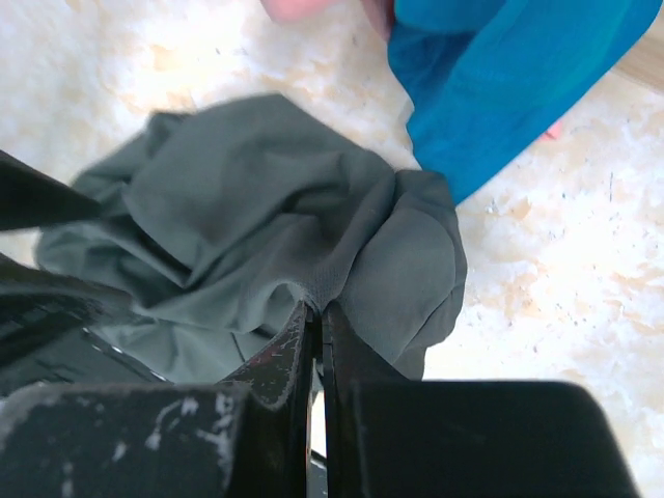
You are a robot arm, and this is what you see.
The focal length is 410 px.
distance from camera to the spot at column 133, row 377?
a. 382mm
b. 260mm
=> a.
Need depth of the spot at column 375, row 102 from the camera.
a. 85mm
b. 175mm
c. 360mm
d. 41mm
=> c.
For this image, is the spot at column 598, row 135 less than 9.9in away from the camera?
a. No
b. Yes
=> a.
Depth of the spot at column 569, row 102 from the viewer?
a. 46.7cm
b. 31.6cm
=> b.
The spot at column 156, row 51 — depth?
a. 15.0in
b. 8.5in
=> a.
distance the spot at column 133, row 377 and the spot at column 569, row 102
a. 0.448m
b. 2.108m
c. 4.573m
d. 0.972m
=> a.
